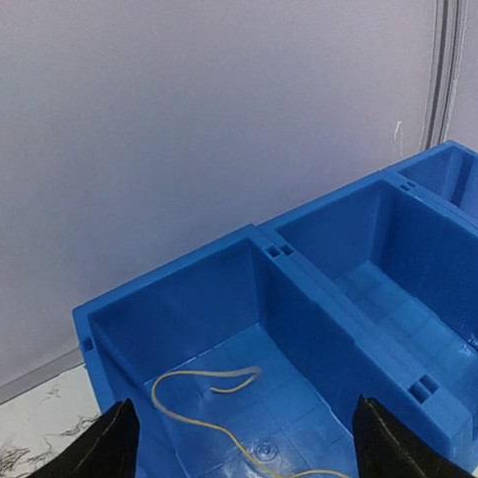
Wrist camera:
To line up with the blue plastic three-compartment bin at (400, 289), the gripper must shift right.
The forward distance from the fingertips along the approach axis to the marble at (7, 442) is 72 mm.
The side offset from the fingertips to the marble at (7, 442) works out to 235 mm left.
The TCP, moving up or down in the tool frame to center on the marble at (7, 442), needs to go 190 mm down.
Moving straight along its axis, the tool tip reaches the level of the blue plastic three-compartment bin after 223 mm.
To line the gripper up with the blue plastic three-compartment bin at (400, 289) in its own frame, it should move 170 mm right and 96 mm down.
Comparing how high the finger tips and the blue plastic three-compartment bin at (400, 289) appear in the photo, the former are lower.
